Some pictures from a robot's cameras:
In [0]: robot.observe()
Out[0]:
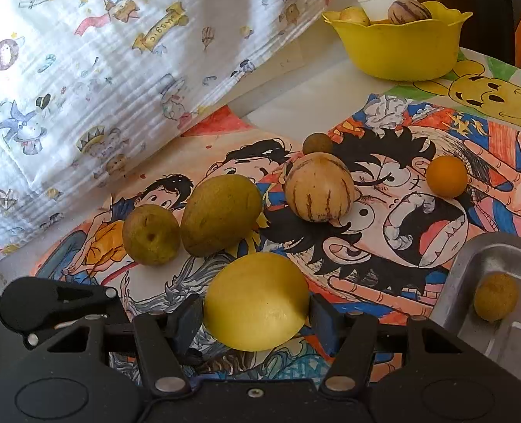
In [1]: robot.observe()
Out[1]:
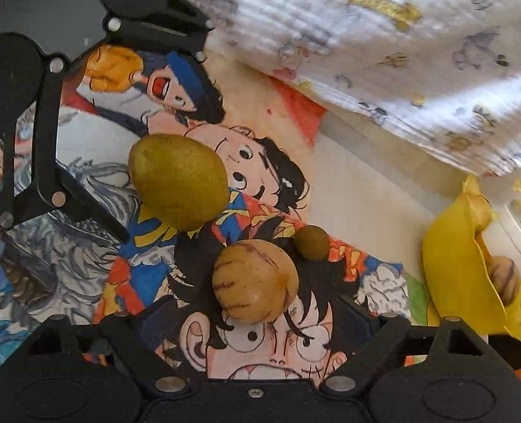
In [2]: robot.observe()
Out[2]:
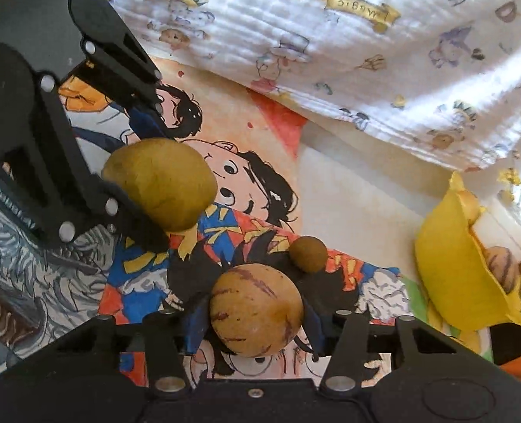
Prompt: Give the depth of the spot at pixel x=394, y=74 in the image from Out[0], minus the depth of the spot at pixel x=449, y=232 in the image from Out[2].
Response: 5.6 centimeters.

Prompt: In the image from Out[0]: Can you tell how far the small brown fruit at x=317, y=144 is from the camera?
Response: 26.3 centimeters.

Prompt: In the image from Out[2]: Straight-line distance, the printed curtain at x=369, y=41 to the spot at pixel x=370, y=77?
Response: 4.4 centimeters.

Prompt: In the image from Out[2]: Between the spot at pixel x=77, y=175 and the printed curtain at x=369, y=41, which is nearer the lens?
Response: The spot at pixel x=77, y=175.

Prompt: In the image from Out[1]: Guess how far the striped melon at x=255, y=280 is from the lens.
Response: 15.0 centimeters.

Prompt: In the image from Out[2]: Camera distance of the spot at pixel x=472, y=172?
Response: 32.0 centimeters.

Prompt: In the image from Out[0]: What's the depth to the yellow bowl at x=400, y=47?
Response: 28.0 centimeters.

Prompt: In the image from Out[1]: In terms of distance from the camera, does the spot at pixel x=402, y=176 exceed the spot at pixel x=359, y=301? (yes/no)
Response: Yes.

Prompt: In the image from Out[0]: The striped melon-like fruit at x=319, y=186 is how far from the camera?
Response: 19.2 centimeters.

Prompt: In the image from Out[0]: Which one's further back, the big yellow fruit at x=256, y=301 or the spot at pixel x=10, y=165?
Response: The spot at pixel x=10, y=165.

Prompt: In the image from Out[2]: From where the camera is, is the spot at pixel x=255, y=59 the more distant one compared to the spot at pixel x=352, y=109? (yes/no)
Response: No.

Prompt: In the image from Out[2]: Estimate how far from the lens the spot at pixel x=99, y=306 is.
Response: 12.9 centimeters.

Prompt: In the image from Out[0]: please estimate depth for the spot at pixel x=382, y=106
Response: 30.4 centimeters.

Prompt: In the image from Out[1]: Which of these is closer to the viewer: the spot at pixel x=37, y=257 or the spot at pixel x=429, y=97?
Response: The spot at pixel x=37, y=257.

